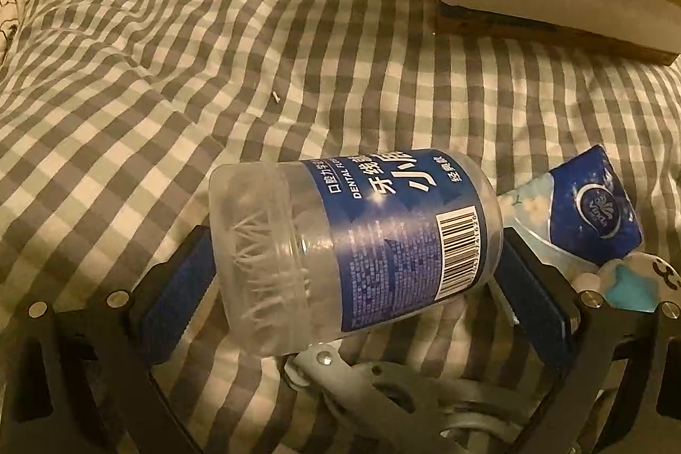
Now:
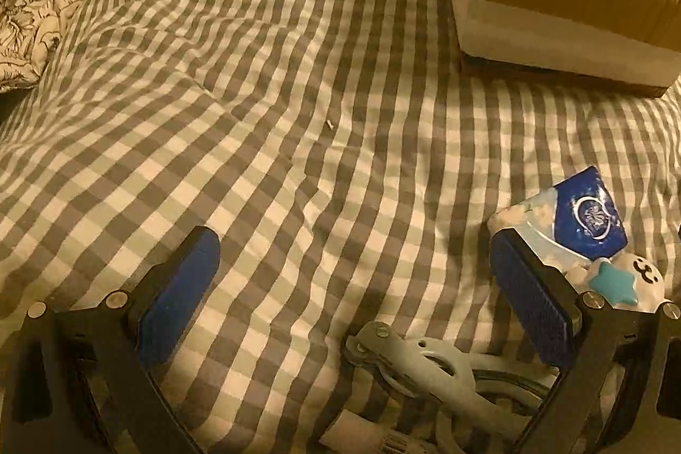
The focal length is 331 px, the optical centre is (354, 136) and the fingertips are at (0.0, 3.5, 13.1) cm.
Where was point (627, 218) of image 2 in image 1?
[638, 210]
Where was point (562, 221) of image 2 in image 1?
[560, 216]
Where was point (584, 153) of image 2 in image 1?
[586, 130]
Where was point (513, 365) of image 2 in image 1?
[492, 393]
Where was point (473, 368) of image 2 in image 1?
[439, 399]
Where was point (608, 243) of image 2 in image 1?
[618, 242]
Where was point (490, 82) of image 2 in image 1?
[472, 41]
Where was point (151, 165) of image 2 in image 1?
[54, 159]
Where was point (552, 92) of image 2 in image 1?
[547, 55]
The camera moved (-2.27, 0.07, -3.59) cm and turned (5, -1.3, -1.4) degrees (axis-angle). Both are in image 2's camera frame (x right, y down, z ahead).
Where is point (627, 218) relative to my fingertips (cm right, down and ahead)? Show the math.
Same point in image 1: (638, 210)
Lens distortion: too large to triangulate
Depth ≈ 15.0 cm
Right of the camera ≈ 17.3 cm
Down from the camera ≈ 5.2 cm
Offset = (right, down, depth) - fingertips = (17.3, 5.2, 15.0) - (0.0, 3.5, 13.1) = (17.3, 1.7, 1.9) cm
Would the fingertips close on that exact spot? no
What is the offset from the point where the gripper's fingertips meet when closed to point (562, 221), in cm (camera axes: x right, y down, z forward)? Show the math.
Same point in image 1: (560, 216)
Lens distortion: significant, but it mostly cancels in the depth
Corrected for the turn = (560, 216) rotated by (-5, 1.3, 1.4) degrees = (574, 254)
Disparity in y = 254 - 221 = 33 px
Pixels from centre = 254 - 136 = 118 px
Depth = (focal length · move down - pixels from centre · move ahead) / disparity = (331 · 0.07 - 118 · (-3.59)) / 33 = (23.17 - (-423.62)) / 33 = 446.79 / 33 = 13.5 cm
Right of the camera ≈ 10.2 cm
Down from the camera ≈ 4.1 cm
Offset = (right, down, depth) - fingertips = (10.2, 4.1, 13.5) - (0.0, 3.5, 13.1) = (10.2, 0.6, 0.4) cm
Would the fingertips close on that exact spot? no
